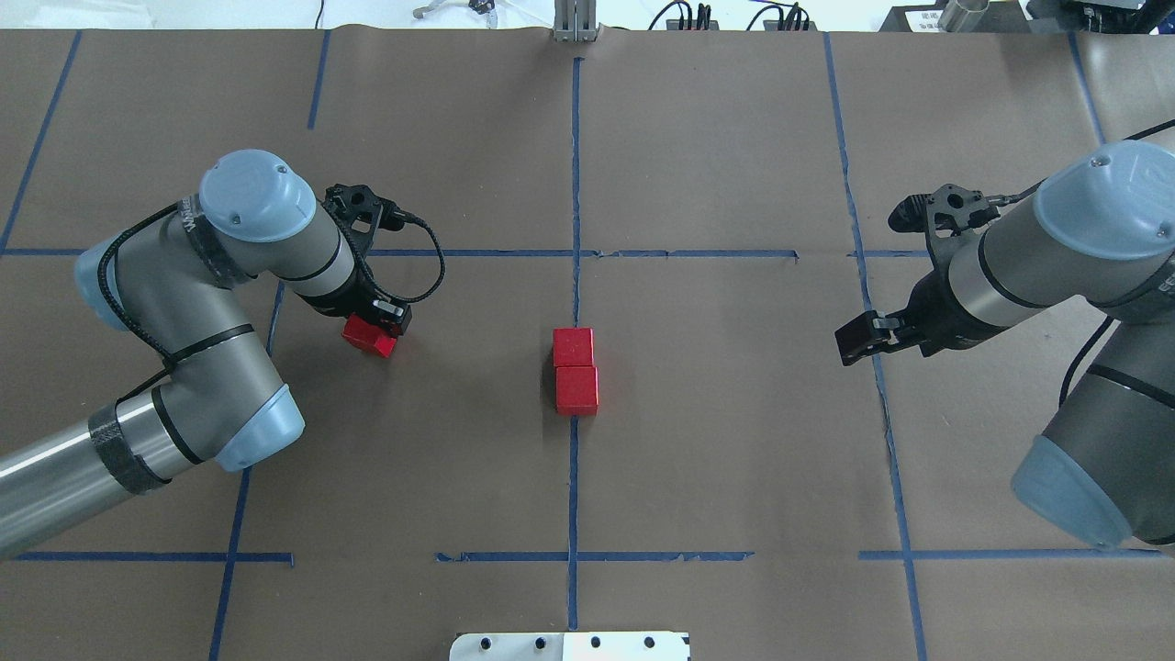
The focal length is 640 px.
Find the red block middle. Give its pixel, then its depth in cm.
(572, 345), 79.4 cm
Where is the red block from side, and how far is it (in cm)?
(576, 386), 77.9 cm
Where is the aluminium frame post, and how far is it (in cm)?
(575, 20), 99.2 cm
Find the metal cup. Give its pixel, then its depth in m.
(957, 16), 1.078 m
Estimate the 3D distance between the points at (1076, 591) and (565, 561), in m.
0.599
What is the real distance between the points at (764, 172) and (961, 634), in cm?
63.9
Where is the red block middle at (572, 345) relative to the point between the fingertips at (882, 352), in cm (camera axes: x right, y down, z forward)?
-33.7, -0.4, 10.3
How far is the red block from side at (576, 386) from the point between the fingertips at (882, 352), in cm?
34.5
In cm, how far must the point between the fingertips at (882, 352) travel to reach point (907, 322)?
11.5
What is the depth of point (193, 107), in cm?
97.9
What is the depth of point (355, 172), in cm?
93.8
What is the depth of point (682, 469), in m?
0.795
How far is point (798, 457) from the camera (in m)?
0.800
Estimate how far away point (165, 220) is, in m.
0.523
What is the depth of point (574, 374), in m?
0.782
